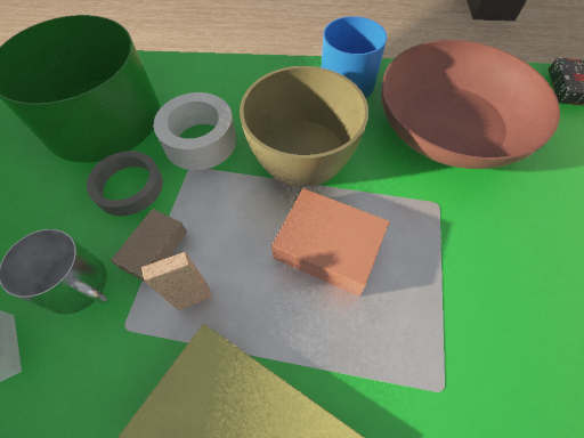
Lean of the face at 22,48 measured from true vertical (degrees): 0
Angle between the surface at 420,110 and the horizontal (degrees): 0
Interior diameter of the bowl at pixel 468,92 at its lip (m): 0.247
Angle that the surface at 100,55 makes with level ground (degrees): 90
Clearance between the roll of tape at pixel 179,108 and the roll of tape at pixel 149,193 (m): 0.023
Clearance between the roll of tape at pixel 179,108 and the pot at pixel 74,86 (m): 0.029
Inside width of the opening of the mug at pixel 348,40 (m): 0.094
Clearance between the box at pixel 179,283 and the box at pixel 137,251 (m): 0.040
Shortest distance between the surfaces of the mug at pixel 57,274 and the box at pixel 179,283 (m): 0.066
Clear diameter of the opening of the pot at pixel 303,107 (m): 0.162
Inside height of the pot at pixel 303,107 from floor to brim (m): 0.087
